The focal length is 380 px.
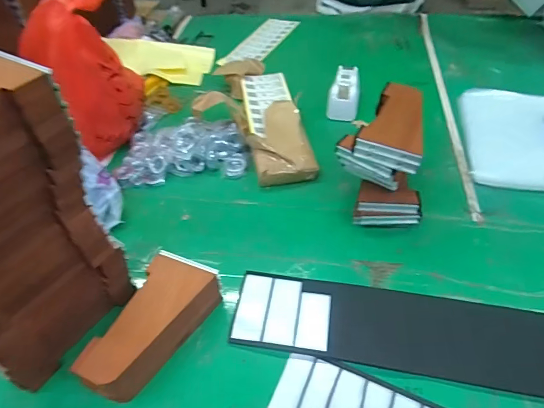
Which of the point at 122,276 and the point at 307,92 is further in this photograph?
the point at 307,92

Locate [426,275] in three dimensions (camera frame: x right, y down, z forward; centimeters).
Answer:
(20.1, 9.3, 49.7)

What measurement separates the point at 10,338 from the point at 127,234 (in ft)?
0.718

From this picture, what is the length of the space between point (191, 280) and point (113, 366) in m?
0.114

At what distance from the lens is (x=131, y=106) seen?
65.7cm

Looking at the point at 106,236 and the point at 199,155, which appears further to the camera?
the point at 199,155

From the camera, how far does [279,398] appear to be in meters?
0.395

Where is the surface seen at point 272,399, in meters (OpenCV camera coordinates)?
(0.000, 0.204, 0.395)

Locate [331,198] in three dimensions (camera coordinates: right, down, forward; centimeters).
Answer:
(9.4, -0.8, 59.8)

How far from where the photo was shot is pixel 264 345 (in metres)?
0.431

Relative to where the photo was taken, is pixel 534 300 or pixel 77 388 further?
pixel 534 300

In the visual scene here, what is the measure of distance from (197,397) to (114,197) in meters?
0.299

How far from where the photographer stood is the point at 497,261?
0.511 m

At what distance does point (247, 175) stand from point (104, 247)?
0.287m

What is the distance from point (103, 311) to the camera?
1.468 ft

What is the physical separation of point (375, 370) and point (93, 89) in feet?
1.798

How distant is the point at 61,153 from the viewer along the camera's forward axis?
305 millimetres

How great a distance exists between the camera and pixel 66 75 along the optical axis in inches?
21.58

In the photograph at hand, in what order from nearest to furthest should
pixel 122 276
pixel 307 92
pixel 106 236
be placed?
1. pixel 106 236
2. pixel 122 276
3. pixel 307 92

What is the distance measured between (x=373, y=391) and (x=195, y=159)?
42.6 cm

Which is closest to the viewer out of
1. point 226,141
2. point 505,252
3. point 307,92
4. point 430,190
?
point 505,252

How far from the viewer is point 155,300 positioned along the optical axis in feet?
1.350

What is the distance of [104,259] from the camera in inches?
16.34
